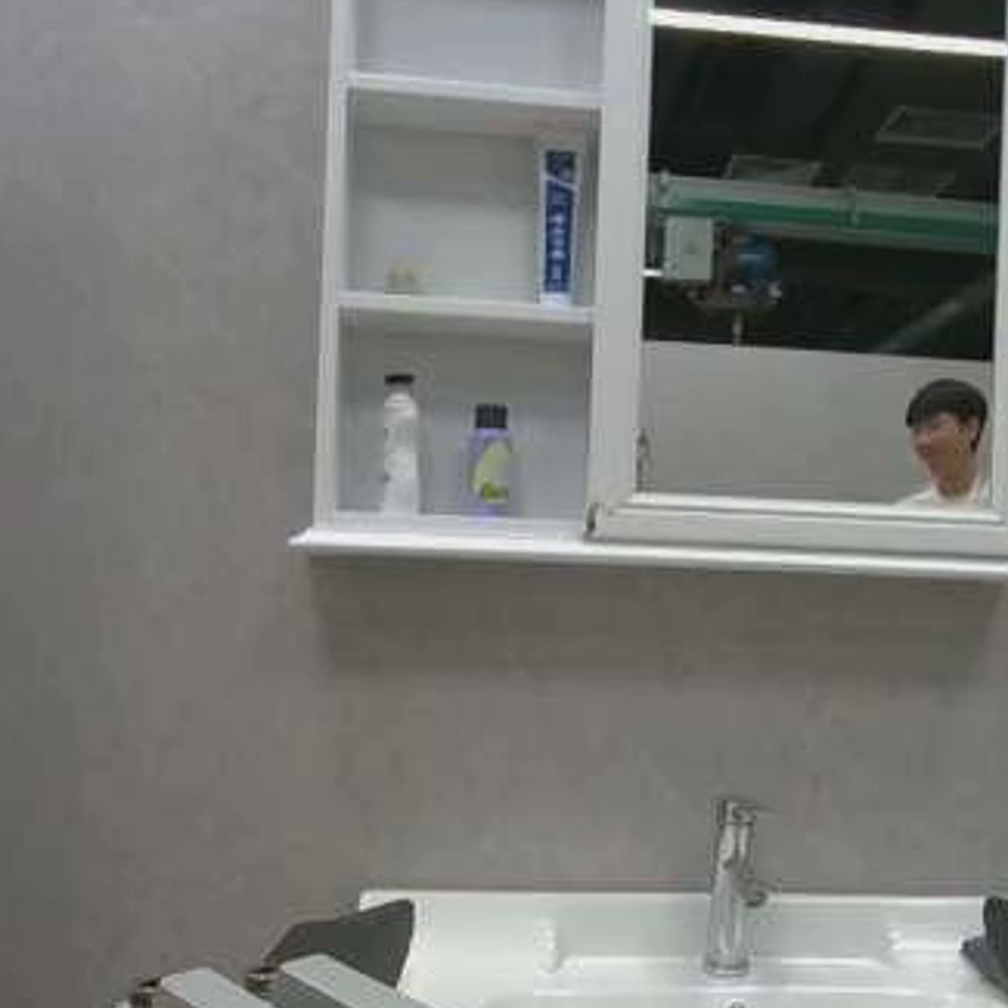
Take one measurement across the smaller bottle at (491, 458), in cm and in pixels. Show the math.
True size ≈ 11.7 cm
Edges: (491, 404), (491, 516)
Size in pixels = 516 − 404 = 112 px
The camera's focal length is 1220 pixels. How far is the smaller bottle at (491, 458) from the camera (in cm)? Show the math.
Depth = focal length × true size ÷ size in pixels = 1220 × 11.7 ÷ 112 = 127.4 cm
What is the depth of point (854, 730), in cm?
139.0
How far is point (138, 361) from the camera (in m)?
1.288
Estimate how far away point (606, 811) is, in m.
1.360
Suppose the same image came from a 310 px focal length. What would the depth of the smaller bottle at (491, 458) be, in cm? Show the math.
Depth = focal length × true size ÷ size in pixels = 310 × 11.7 ÷ 112 = 32.4 cm
